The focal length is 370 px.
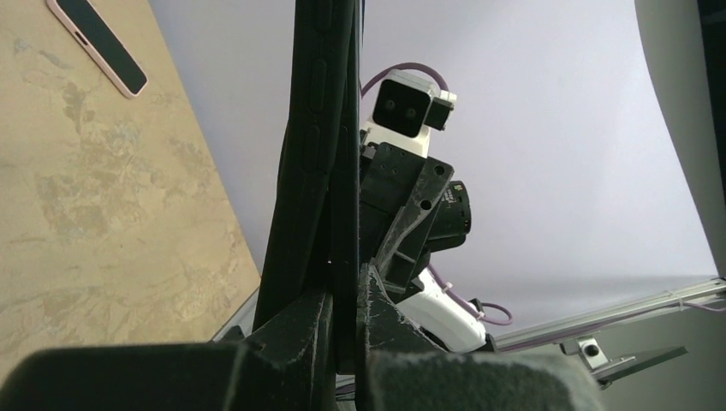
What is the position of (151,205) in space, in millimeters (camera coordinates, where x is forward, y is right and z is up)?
(555, -331, 6)

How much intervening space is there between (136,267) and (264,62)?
47.3 centimetres

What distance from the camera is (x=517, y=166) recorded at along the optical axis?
0.766 m

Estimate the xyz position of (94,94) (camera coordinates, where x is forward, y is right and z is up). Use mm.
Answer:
(511, -385, 160)

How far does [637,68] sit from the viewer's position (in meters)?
0.718

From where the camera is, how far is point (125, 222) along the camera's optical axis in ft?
1.628

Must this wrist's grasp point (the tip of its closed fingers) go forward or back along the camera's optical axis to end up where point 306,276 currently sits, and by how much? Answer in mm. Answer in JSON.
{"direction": "back", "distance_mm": 35}

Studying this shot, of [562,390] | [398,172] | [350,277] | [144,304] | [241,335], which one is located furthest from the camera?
[241,335]

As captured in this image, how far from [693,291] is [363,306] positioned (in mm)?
940

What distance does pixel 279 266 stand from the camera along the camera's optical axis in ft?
0.358

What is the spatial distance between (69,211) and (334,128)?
0.467 metres

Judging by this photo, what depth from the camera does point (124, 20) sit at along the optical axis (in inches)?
24.67

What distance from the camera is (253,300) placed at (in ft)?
2.475

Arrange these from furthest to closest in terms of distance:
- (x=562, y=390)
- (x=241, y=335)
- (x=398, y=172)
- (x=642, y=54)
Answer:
(x=642, y=54), (x=241, y=335), (x=398, y=172), (x=562, y=390)

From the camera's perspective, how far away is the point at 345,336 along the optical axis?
11.4 cm

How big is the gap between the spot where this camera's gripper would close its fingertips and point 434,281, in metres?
0.340

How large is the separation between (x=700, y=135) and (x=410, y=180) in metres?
2.491

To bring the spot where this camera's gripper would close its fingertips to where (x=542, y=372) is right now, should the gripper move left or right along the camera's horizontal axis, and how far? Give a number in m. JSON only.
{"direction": "right", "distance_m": 0.023}

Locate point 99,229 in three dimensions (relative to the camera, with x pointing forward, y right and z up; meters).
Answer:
(0.453, -0.335, -0.026)

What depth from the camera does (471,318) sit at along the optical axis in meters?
0.512

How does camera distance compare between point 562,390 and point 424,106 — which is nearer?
point 562,390

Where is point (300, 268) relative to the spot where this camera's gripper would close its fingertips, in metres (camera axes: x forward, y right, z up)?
(-0.039, -0.012, 0.007)

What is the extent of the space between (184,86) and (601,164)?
88.6 cm

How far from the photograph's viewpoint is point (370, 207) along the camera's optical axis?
0.279 m

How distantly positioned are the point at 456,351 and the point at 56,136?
1.914 feet

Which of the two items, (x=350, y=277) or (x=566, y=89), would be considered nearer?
(x=350, y=277)
